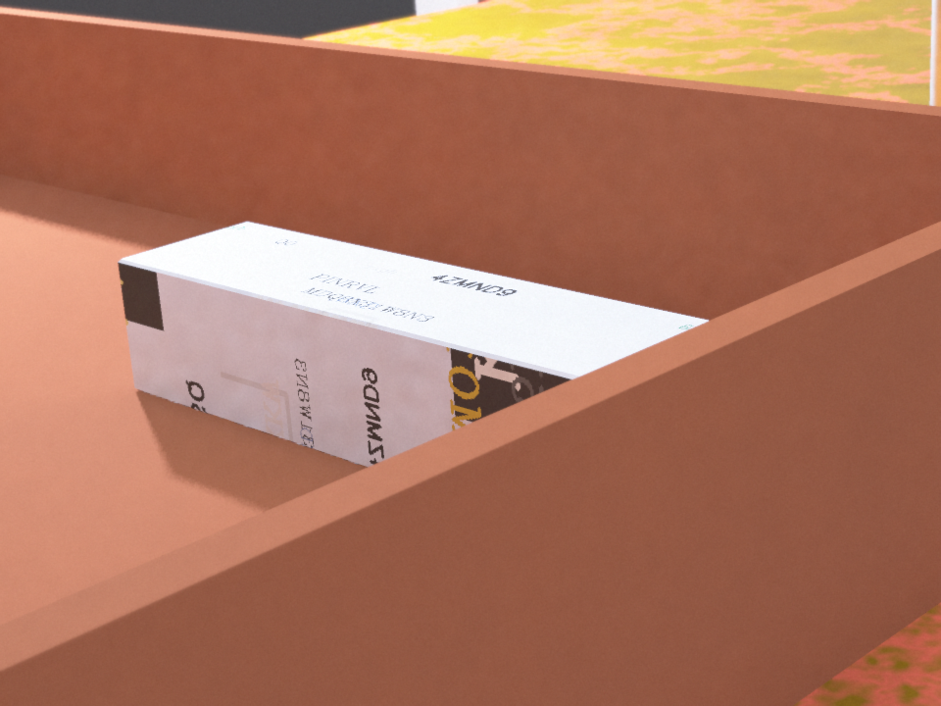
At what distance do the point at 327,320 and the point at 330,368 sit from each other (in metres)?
0.013

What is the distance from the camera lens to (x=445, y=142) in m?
0.563

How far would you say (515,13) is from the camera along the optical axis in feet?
3.769

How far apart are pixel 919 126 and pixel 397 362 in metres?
0.145

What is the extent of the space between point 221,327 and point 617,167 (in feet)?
0.431

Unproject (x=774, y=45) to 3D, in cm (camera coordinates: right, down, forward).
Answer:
(16.9, -17.1, 97.2)

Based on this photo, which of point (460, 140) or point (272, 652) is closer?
point (272, 652)

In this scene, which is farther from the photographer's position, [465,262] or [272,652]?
[465,262]

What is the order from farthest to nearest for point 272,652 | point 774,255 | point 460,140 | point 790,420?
point 460,140 > point 774,255 > point 790,420 > point 272,652

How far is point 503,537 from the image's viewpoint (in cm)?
25.3

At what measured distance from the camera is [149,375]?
0.486 meters

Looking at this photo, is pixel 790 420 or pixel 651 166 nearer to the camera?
pixel 790 420

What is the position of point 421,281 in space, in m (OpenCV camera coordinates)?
(-0.012, -0.018, 0.442)

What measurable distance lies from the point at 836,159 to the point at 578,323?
99 mm

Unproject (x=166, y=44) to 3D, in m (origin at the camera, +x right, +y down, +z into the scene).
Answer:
(-0.114, -0.116, 0.657)

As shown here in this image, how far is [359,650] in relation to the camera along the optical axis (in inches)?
9.29

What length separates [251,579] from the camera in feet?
0.721

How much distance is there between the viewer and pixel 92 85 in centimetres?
70.0

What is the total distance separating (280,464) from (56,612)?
0.228 meters

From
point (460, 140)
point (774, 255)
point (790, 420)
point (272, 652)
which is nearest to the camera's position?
point (272, 652)

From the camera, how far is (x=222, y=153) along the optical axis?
650mm

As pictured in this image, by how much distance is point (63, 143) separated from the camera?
0.728 meters

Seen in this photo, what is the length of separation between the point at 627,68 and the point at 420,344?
562 mm
